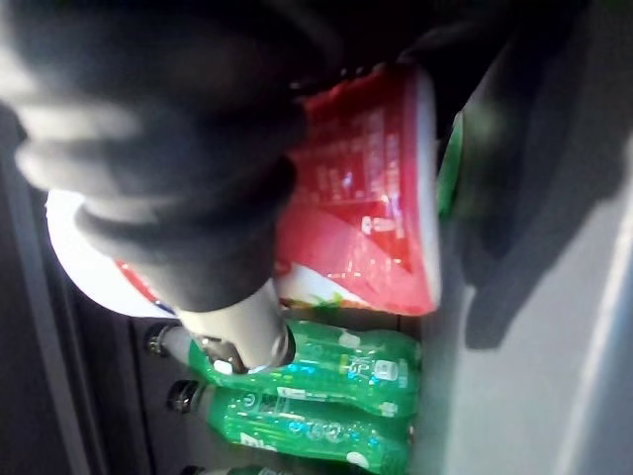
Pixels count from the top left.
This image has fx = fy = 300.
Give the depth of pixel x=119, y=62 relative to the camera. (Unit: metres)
0.038

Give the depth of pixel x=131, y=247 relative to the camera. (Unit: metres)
0.060

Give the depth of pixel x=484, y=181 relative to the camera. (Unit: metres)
0.113

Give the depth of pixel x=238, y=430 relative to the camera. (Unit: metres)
0.303

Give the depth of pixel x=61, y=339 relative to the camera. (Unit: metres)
0.290

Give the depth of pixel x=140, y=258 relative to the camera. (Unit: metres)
0.062

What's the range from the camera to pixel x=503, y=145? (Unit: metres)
0.095

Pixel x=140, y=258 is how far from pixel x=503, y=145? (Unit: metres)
0.108

